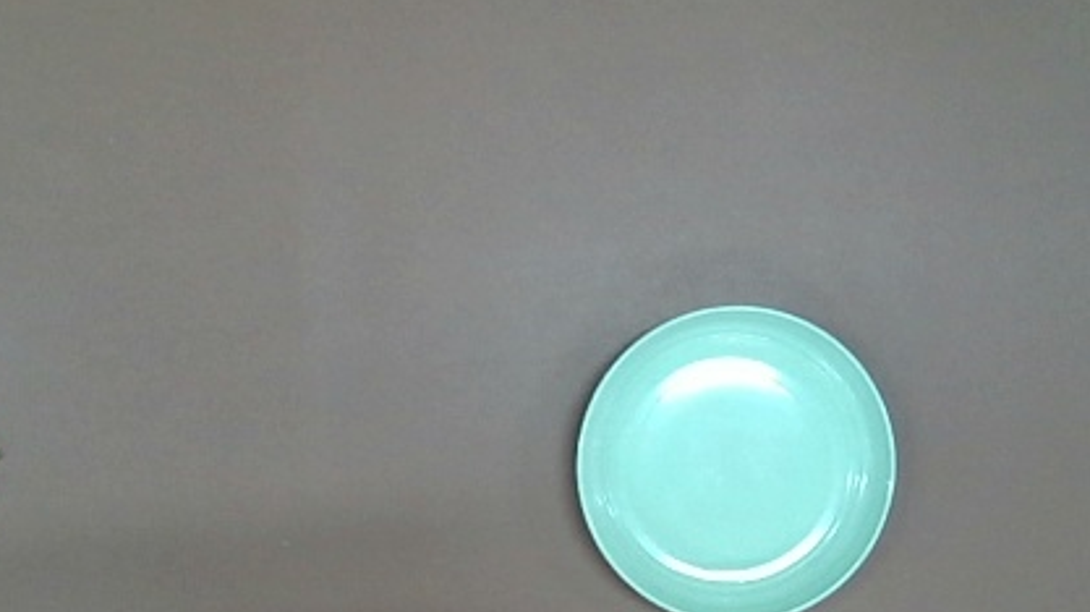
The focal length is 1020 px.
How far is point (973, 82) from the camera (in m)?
0.64
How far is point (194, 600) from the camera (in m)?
0.64
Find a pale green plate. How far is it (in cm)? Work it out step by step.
Location: (738, 461)
Edges: (578, 465), (895, 465)
Size in pixels = 895 − 578 = 317 px
Real size ≈ 19.6 cm
Depth = focal length × real size ÷ size in pixels = 1020 × 19.6 ÷ 317 = 63.1 cm
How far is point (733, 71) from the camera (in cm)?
63.8
